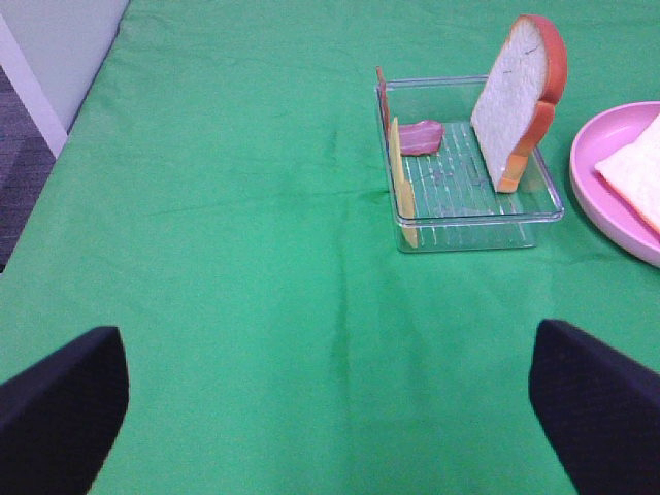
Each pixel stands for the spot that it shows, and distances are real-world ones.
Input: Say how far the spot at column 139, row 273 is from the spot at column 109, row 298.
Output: about 3.0 cm
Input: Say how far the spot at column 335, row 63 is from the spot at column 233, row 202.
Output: about 24.9 cm
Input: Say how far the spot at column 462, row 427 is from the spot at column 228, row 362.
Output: about 17.2 cm
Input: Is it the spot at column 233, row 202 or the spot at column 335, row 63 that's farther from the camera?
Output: the spot at column 335, row 63
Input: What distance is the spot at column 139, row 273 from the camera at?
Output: about 43.3 cm
